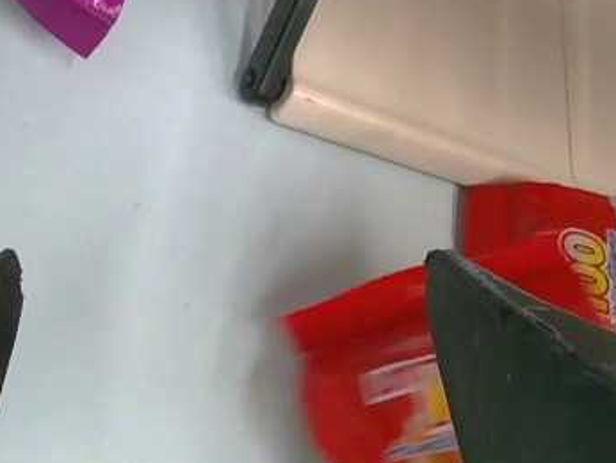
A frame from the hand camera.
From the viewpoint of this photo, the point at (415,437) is 0.303 m away.
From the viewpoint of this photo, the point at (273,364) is 0.362 m away.
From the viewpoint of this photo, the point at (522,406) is 0.106 m away.
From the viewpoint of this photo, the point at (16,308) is 0.138 m away.
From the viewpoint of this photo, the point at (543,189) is 0.443 m away.
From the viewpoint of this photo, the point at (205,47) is 0.373 m away.
